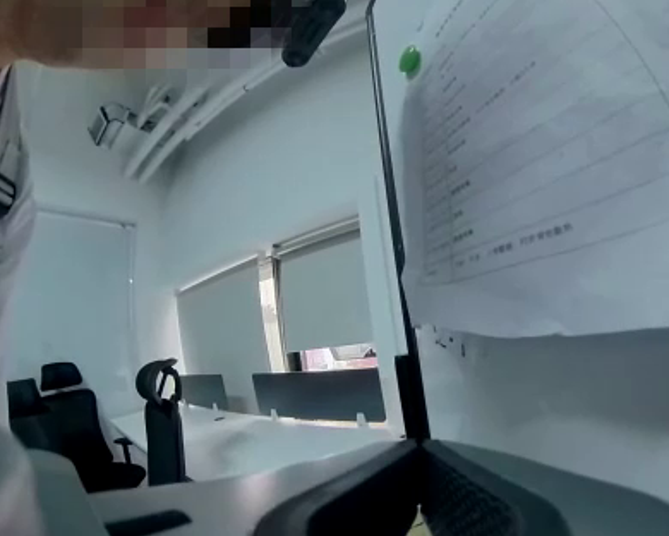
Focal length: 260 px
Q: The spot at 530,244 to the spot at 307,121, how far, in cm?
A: 172.5 cm
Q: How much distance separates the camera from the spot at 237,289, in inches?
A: 76.1 in
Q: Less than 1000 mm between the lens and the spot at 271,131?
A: no
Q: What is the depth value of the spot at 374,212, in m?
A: 1.187 m
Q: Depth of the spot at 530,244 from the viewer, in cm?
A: 9.1 cm
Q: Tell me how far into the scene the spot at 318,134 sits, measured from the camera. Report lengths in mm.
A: 1491 mm
